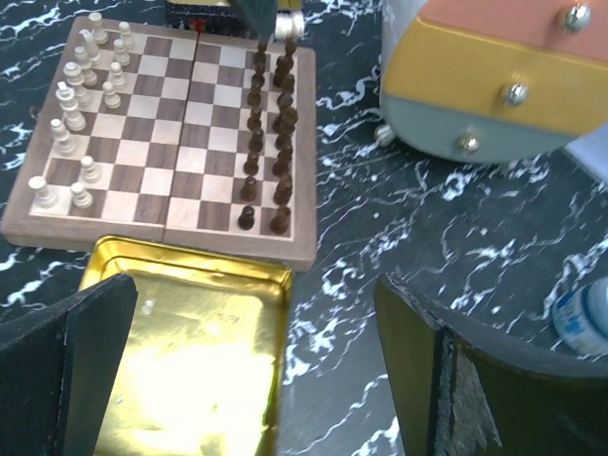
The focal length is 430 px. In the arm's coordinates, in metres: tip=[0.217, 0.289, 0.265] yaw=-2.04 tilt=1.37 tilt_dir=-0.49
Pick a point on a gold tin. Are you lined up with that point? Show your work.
Gold tin: pixel (193, 406)
Spot straight below the gripper: (227, 392)
Error right in the picture ≈ -0.028 m
Error up in the picture ≈ -0.012 m
Picture right, in the arm's axes = (cos(yaw), sin(yaw)) = (cos(-2.04), sin(-2.04)) = (-0.452, -0.892)
Picture up, in the arm's axes = (-sin(yaw), cos(yaw)) = (0.892, -0.452)
Move = error right × picture right + error up × picture up = -0.028 × (-0.452, -0.892) + (-0.012) × (0.892, -0.452) = (0.002, 0.030) m
New position = tip + move = (0.217, 0.289) + (0.002, 0.030) = (0.219, 0.319) m
Length of the move = √(0.002² + 0.030²) = 0.030 m
Lined up (within 0.02 m)? 0.030 ≥ 0.02, so no
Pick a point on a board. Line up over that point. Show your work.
Board: pixel (164, 143)
Spot straight below the gripper: (227, 392)
Error right in the picture ≈ -0.076 m
Error up in the picture ≈ 0.236 m
Picture right, in the arm's axes = (cos(yaw), sin(yaw)) = (cos(-2.04), sin(-2.04)) = (-0.452, -0.892)
Picture up, in the arm's axes = (-sin(yaw), cos(yaw)) = (0.892, -0.452)
Move = error right × picture right + error up × picture up = -0.076 × (-0.452, -0.892) + 0.236 × (0.892, -0.452) = (0.245, -0.039) m
New position = tip + move = (0.217, 0.289) + (0.245, -0.039) = (0.462, 0.250) m
Length of the move = √(0.245² + (-0.039)²) = 0.248 m
Lined up before the move (within 0.02 m)? 0.248 ≥ 0.02, so no
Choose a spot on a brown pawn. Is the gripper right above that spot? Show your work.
Brown pawn: pixel (246, 218)
Spot straight below the gripper: (227, 392)
Error right in the picture ≈ 0.010 m
Error up in the picture ≈ 0.145 m
Picture right, in the arm's axes = (cos(yaw), sin(yaw)) = (cos(-2.04), sin(-2.04)) = (-0.452, -0.892)
Picture up, in the arm's axes = (-sin(yaw), cos(yaw)) = (0.892, -0.452)
Move = error right × picture right + error up × picture up = 0.010 × (-0.452, -0.892) + 0.145 × (0.892, -0.452) = (0.125, -0.074) m
New position = tip + move = (0.217, 0.289) + (0.125, -0.074) = (0.342, 0.215) m
Length of the move = √(0.125² + (-0.074)²) = 0.145 m
Lined up (within 0.02 m)? 0.145 ≥ 0.02, so no
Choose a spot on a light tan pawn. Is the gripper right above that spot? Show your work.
Light tan pawn: pixel (90, 78)
Spot straight below the gripper: (227, 392)
Error right in the picture ≈ -0.160 m
Error up in the picture ≈ 0.309 m
Picture right, in the arm's axes = (cos(yaw), sin(yaw)) = (cos(-2.04), sin(-2.04)) = (-0.452, -0.892)
Picture up, in the arm's axes = (-sin(yaw), cos(yaw)) = (0.892, -0.452)
Move = error right × picture right + error up × picture up = -0.160 × (-0.452, -0.892) + 0.309 × (0.892, -0.452) = (0.348, 0.003) m
New position = tip + move = (0.217, 0.289) + (0.348, 0.003) = (0.565, 0.292) m
Length of the move = √(0.348² + 0.003²) = 0.348 m
Lined up (within 0.02 m)? 0.348 ≥ 0.02, so no
